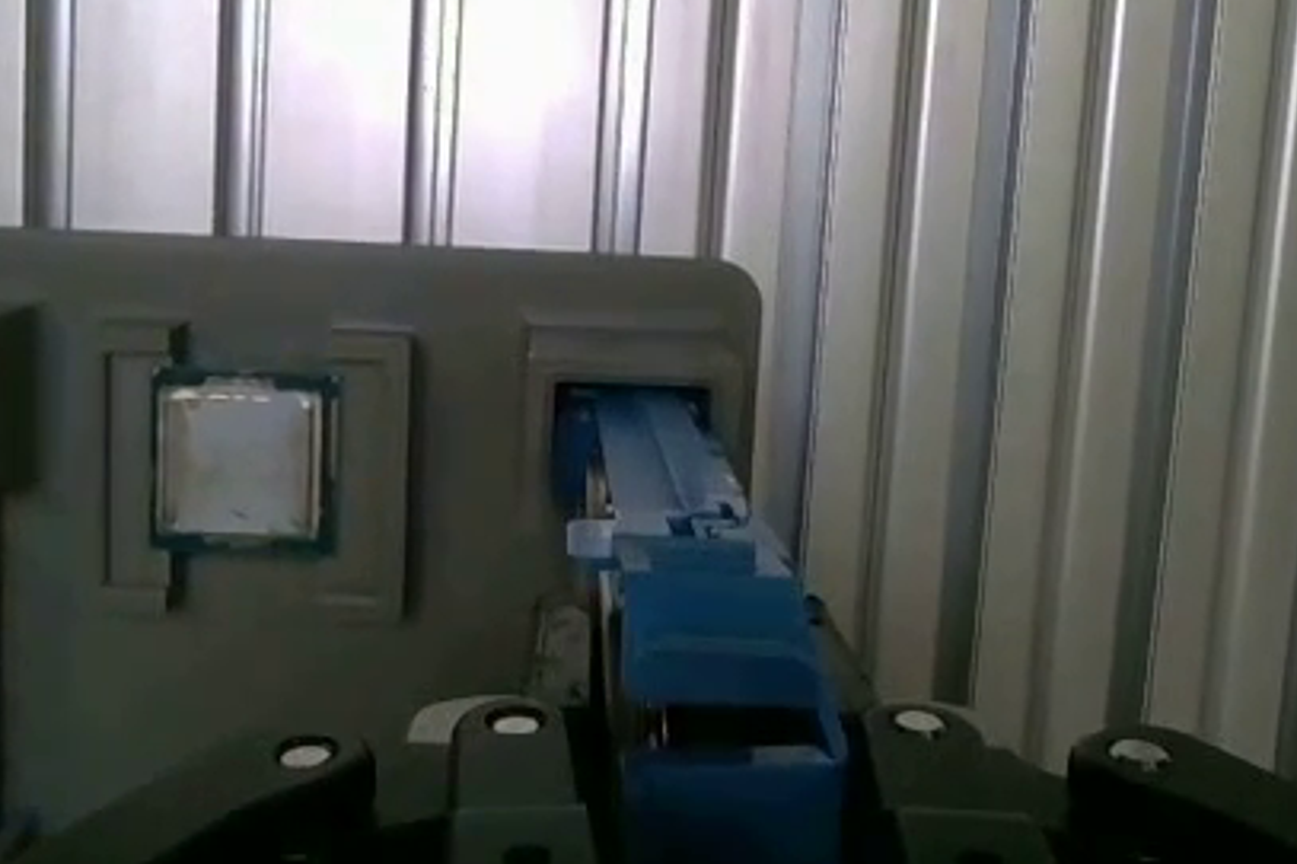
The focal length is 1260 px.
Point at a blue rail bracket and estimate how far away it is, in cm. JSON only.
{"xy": [737, 744], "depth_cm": 12.5}
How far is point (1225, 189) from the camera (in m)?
0.27
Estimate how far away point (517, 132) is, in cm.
26.1
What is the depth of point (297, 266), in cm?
25.3
